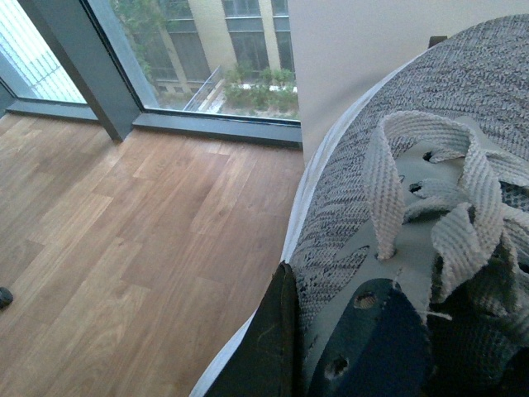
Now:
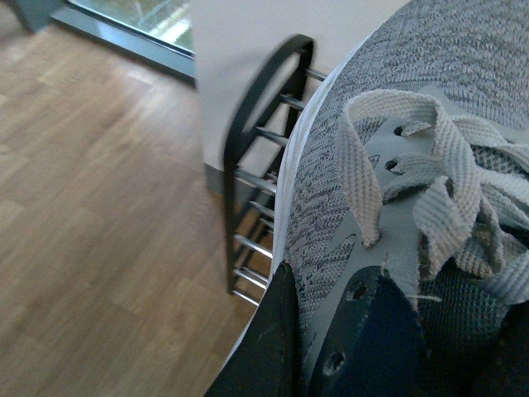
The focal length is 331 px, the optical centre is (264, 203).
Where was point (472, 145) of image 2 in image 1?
moved
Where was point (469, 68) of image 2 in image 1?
moved
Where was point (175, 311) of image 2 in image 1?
hidden
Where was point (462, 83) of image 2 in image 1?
moved
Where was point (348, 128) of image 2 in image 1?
moved
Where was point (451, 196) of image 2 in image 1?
moved
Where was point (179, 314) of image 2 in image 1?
hidden
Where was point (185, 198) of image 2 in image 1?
hidden
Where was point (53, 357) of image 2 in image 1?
out of view
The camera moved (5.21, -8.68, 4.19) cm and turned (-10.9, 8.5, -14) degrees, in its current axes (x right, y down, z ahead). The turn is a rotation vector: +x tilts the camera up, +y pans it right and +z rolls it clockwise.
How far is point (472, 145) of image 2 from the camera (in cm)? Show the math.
Same point in image 1: it moved, so can't triangulate
Depth by eye ≈ 8.2 cm
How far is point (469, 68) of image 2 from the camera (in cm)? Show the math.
Same point in image 1: it moved, so can't triangulate
Depth by eye ≈ 11.0 cm
